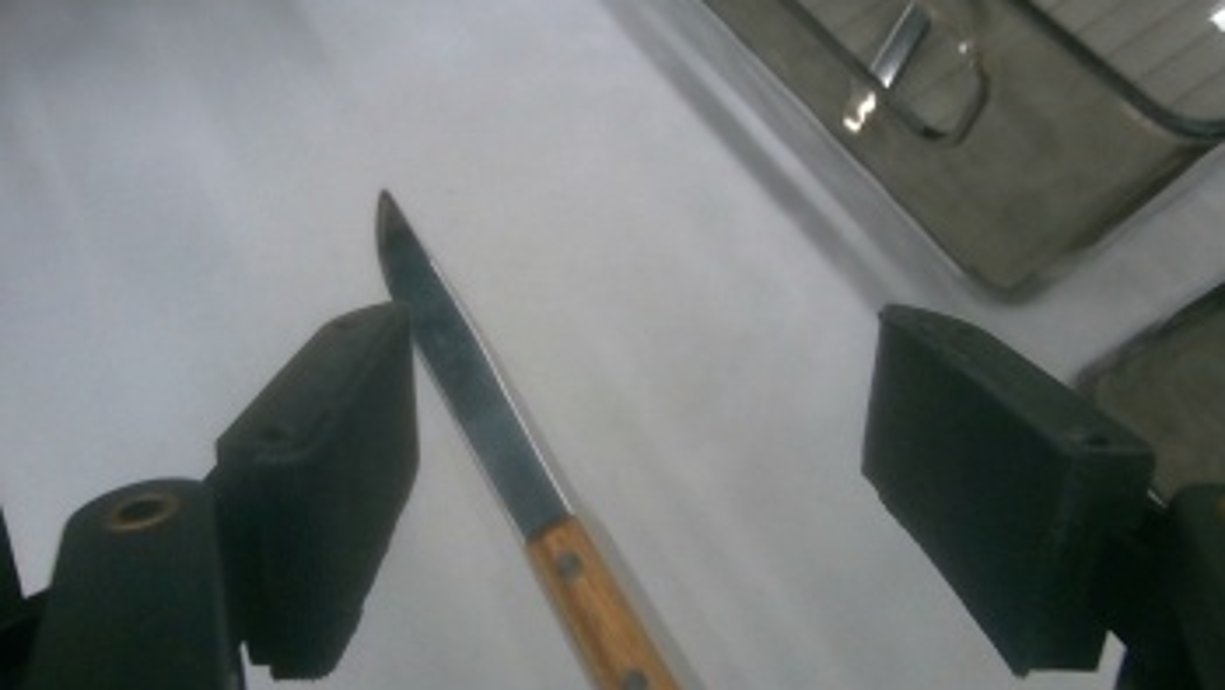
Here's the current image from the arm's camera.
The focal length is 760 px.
From the image, the width of the blade is estimated at 1.4 centimeters.
Of the wooden handle and the blade, the camera is closer to the wooden handle.
A straight line from the blade at (463, 369) to the wooden handle at (638, 688) would be 8.4 centimeters long.
